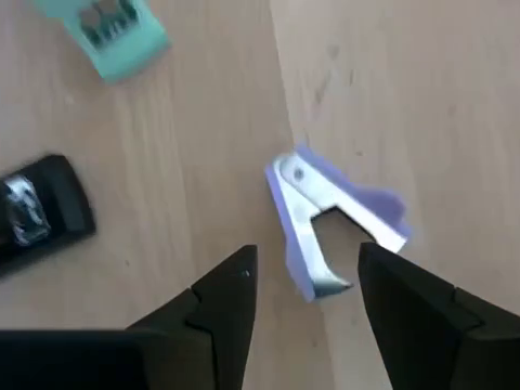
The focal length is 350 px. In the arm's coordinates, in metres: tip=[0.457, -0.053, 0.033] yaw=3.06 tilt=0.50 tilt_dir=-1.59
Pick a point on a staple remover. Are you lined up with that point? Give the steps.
Staple remover: at (301, 216)
Where the gripper would land: (304, 255)
Gap right in the image ≈ -0.001 m
Gap up in the image ≈ 0.014 m
Image right, in the arm's axes = (cos(yaw), sin(yaw)) = (cos(3.06), sin(3.06)) = (-0.997, 0.082)
Image up, in the arm's axes = (-sin(yaw), cos(yaw)) = (-0.082, -0.997)
Move = gap right × image right + gap up × image up = -0.001 × (-0.997, 0.082) + 0.014 × (-0.082, -0.997) = (0.000, -0.014) m
Target = tip + move = (0.457, -0.053) + (0.000, -0.014) = (0.457, -0.067) m
Length of the move = √(0.000² + (-0.014)²) = 0.014 m
Lined up (within 0.02 m)? 0.014 < 0.02, so yes
